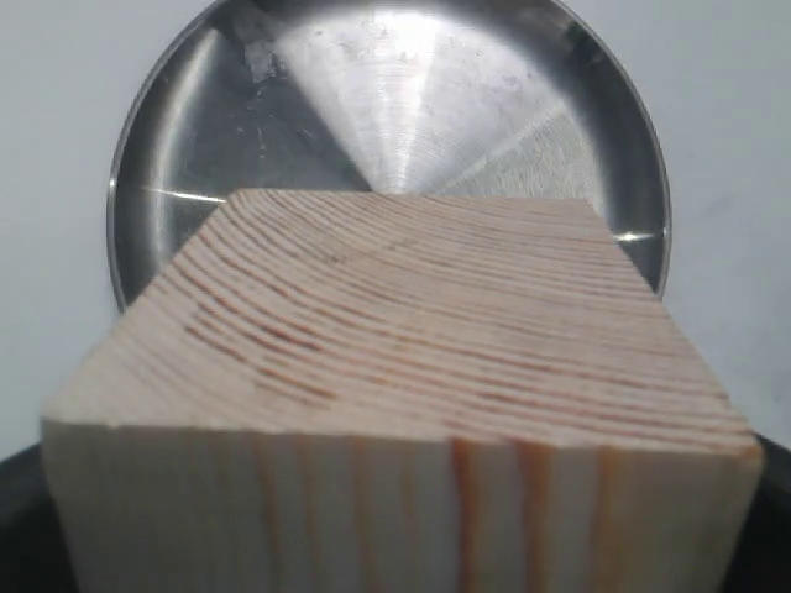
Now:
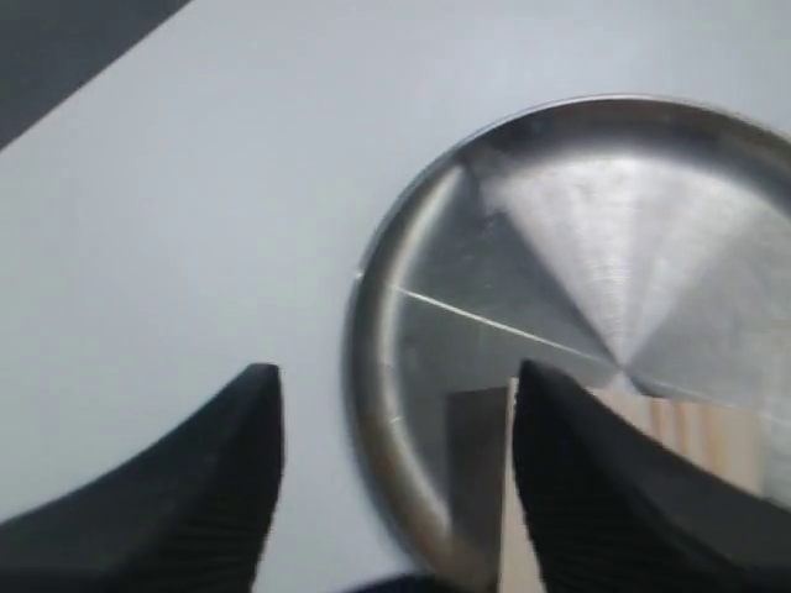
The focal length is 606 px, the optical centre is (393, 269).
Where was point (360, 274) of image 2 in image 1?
[120, 156]
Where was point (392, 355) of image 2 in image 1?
[170, 239]
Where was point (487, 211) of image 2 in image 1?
[257, 77]
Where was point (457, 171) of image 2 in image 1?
[214, 36]
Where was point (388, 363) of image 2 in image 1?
[167, 248]
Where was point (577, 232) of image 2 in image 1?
[348, 94]
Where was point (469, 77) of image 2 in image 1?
out of view
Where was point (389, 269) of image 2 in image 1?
[155, 148]
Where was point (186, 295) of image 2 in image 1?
out of view
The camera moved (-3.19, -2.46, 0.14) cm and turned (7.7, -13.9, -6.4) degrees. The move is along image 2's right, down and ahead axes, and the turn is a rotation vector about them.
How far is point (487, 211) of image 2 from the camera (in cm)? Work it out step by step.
Match in image 1: (257, 77)
Lens distortion: small
With the camera's turn undone = (257, 77) rotated by (-7.7, 13.9, 6.4) degrees = (425, 161)
Disparity in x = 425 - 487 = -62 px
Pixels from centre = 425 - 393 = 32 px
Depth = (focal length * move right - pixels from centre * move ahead) / disparity = (606 * (-3.19) - 32 * 0.14) / (-62) = (-1933.14 - 4.48) / (-62) = -1937.62 / (-62) = 31.3 cm
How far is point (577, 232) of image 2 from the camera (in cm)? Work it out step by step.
Match in image 1: (348, 94)
Lens distortion: small
With the camera's turn undone = (348, 94) rotated by (-7.7, 13.9, 6.4) degrees = (510, 182)
Disparity in x = 510 - 577 = -67 px
Pixels from centre = 510 - 393 = 117 px
Depth = (focal length * move right - pixels from centre * move ahead) / disparity = (606 * (-3.19) - 117 * 0.14) / (-67) = (-1933.14 - 16.38) / (-67) = -1949.52 / (-67) = 29.1 cm
